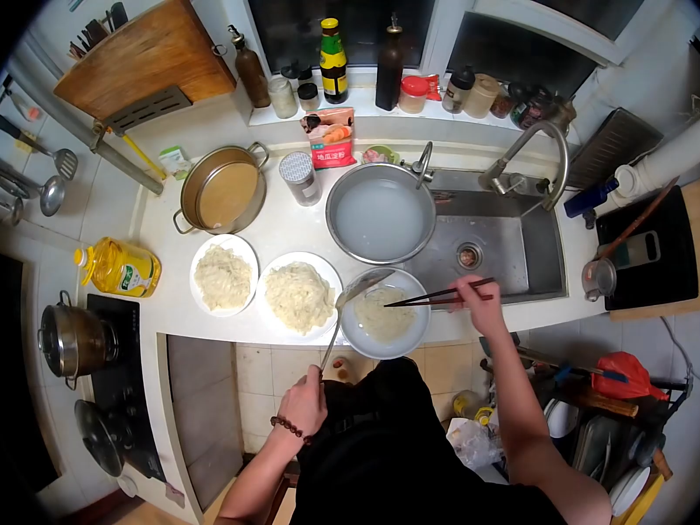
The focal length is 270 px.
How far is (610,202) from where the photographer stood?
0.60m

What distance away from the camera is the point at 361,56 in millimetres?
692

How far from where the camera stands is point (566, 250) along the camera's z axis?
70.9cm

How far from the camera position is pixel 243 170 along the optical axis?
810mm

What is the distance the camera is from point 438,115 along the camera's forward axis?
64.7 cm

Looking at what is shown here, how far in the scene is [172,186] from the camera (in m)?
0.81

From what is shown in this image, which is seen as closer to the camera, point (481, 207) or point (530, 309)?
point (530, 309)

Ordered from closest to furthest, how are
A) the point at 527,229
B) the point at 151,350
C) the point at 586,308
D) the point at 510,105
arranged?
the point at 510,105 < the point at 586,308 < the point at 151,350 < the point at 527,229

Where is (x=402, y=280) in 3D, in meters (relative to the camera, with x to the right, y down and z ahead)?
(0.138, 0.047, 0.698)

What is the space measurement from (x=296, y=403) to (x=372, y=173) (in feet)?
1.79

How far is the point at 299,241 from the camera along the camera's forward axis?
76.0 cm

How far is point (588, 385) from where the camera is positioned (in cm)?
53.1

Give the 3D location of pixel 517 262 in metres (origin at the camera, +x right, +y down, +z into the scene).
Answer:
(0.671, 0.004, 0.931)

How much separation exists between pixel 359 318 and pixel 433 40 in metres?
0.78

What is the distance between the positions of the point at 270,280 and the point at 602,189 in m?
1.04

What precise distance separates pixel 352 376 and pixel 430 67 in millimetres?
1433

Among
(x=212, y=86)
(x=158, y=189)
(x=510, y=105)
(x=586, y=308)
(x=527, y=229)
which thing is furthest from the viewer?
(x=527, y=229)

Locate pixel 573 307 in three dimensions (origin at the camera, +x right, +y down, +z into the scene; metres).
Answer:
(0.755, 0.160, 0.674)

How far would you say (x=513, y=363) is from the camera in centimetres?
36.9

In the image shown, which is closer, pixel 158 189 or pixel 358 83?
pixel 358 83

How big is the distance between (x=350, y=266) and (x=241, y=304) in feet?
1.07

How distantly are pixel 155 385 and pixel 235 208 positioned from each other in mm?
699

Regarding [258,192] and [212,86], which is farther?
[258,192]
